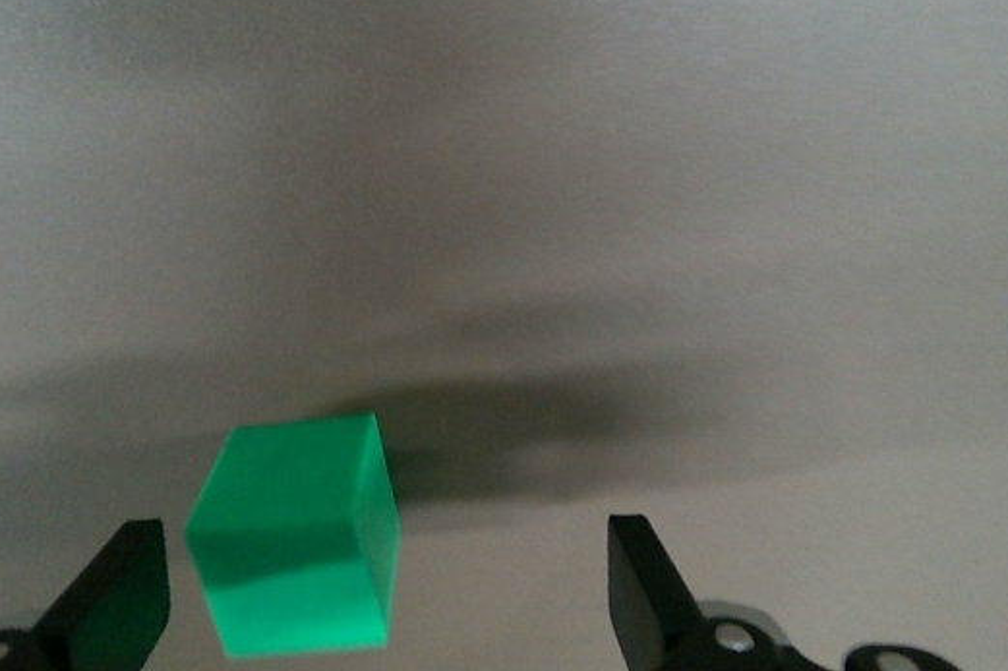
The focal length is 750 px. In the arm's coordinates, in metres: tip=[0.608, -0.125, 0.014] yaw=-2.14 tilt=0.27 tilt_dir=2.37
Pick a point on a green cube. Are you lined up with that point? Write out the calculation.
Green cube: pixel (293, 525)
Going straight down, the gripper lands at: (388, 528)
Gap right in the image ≈ -0.018 m
Gap up in the image ≈ 0.011 m
Image right, in the arm's axes = (cos(yaw), sin(yaw)) = (cos(-2.14), sin(-2.14)) = (-0.539, -0.842)
Image up, in the arm's axes = (-sin(yaw), cos(yaw)) = (0.842, -0.539)
Move = gap right × image right + gap up × image up = -0.018 × (-0.539, -0.842) + 0.011 × (0.842, -0.539) = (0.019, 0.009) m
New position = tip + move = (0.608, -0.125) + (0.019, 0.009) = (0.627, -0.116) m
Distance to move = √(0.019² + 0.009²) = 0.021 m
Lined up (within 0.02 m)? 0.021 ≥ 0.02, so no
